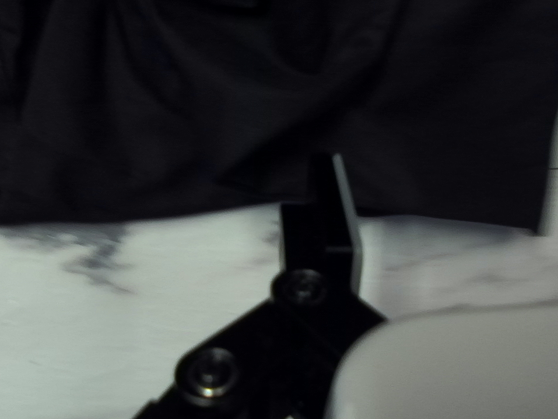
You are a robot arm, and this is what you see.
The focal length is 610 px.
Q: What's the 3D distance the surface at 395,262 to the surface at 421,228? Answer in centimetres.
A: Roughly 2.1 centimeters
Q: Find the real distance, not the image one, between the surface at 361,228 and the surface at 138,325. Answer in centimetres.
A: Roughly 11.8 centimeters
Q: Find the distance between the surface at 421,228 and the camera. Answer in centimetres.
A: Roughly 30.9 centimeters
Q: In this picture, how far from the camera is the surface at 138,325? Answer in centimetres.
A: Roughly 29.8 centimeters
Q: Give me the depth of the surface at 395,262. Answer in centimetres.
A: Roughly 31.0 centimeters
